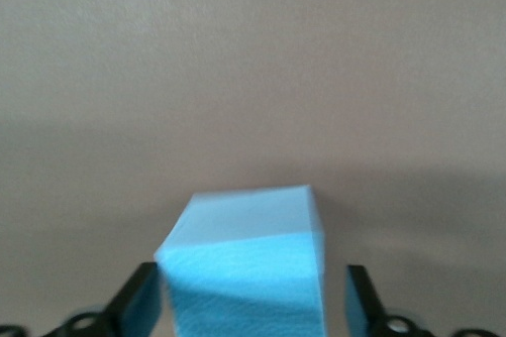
In the plane normal to the approach direction, the tool must move to align with the blue block by 0.1 inches left and 0.8 inches up.
In camera coordinates, the blue block has a depth of 5.3 inches.
